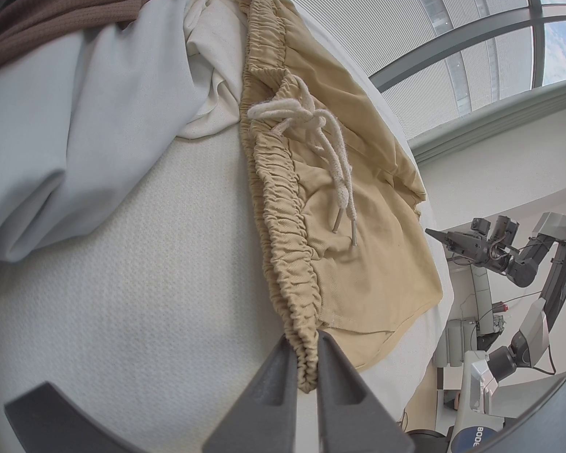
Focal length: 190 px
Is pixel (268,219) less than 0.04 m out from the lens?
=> Nope.
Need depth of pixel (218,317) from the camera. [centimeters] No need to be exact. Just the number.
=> 8
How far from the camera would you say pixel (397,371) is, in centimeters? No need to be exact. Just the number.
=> 16
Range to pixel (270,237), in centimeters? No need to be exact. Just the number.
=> 9
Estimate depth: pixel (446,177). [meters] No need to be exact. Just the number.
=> 1.49
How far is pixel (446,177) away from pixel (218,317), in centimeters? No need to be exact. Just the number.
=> 229
